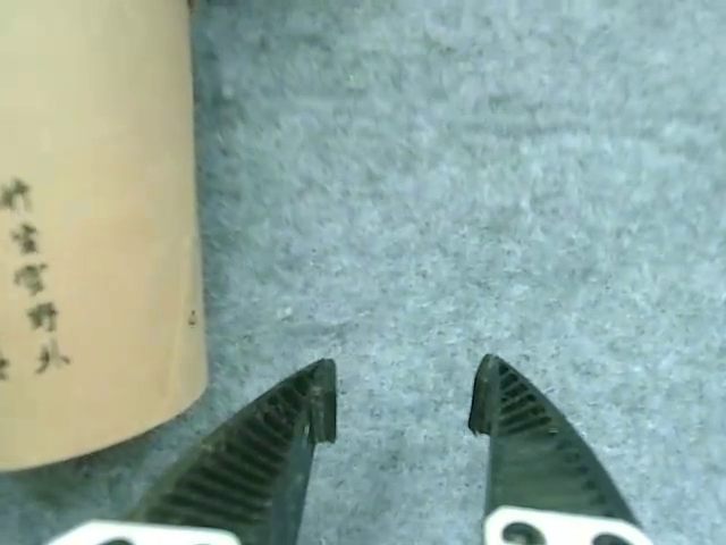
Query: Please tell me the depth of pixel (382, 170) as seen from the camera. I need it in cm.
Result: 14 centimeters
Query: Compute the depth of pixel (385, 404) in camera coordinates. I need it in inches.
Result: 6 inches
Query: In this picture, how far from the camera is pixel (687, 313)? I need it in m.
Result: 0.15 meters
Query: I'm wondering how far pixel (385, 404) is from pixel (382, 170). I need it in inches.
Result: 3 inches
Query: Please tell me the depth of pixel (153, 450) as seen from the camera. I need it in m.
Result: 0.14 meters
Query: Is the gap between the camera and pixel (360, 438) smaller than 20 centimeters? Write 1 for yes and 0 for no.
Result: 1
